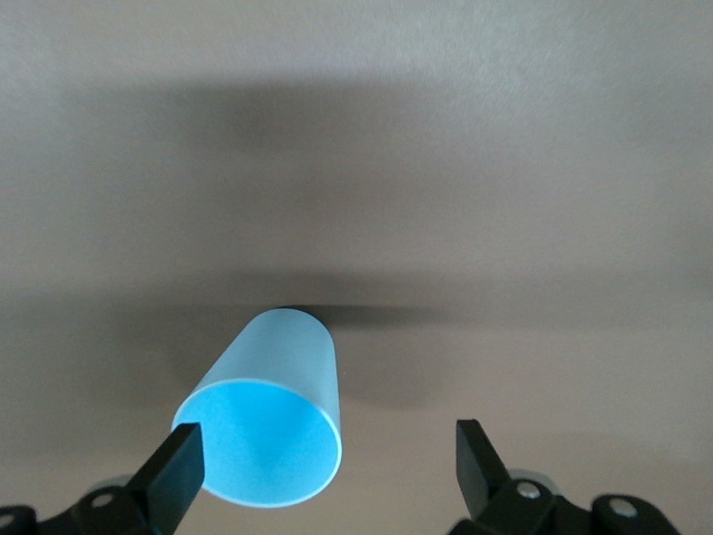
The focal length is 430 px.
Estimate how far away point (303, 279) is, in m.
0.251
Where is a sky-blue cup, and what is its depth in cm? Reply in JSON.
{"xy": [283, 451], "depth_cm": 22.9}
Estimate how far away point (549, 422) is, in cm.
28.5
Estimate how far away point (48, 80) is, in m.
0.213
